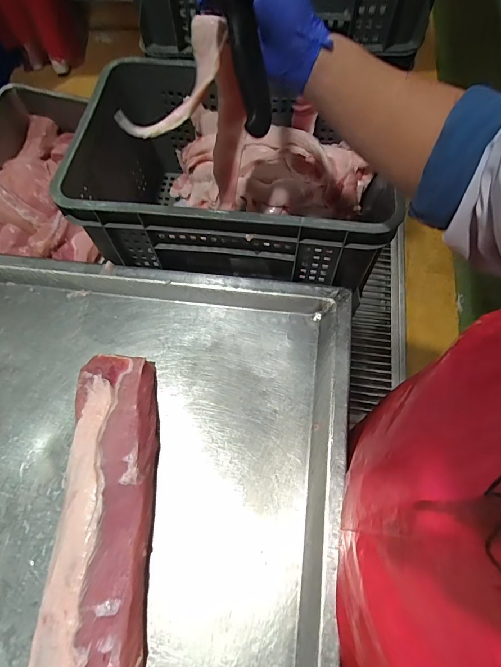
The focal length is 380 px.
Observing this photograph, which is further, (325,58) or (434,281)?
(434,281)

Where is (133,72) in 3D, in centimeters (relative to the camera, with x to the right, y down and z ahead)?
(-21.0, -46.9, 67.8)

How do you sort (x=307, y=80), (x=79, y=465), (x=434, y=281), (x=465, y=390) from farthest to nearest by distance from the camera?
(x=434, y=281) → (x=79, y=465) → (x=307, y=80) → (x=465, y=390)

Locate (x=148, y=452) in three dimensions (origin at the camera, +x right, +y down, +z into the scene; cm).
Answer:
(-14.6, 17.0, 53.1)

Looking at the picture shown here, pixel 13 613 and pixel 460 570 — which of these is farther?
pixel 13 613

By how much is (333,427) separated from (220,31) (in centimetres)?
50.9

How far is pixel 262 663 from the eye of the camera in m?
0.455

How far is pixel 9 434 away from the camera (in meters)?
0.579

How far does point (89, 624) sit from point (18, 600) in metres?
0.134

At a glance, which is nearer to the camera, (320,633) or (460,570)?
(460,570)

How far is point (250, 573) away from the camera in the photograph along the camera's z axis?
498mm

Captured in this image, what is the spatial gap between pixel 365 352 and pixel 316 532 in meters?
1.107

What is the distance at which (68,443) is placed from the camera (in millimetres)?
571

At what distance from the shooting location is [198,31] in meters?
0.420

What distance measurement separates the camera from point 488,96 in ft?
1.137

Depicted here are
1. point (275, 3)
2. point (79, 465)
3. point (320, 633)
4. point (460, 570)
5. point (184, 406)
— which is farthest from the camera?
point (184, 406)

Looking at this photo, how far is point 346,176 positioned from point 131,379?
1.587 ft

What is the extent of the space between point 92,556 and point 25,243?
3.089 ft

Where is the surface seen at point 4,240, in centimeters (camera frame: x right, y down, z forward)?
(-71.3, -27.0, 108.9)

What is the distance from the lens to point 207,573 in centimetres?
50.3

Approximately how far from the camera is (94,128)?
27.03 inches

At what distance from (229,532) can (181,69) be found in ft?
2.555

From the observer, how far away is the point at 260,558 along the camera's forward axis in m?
0.505
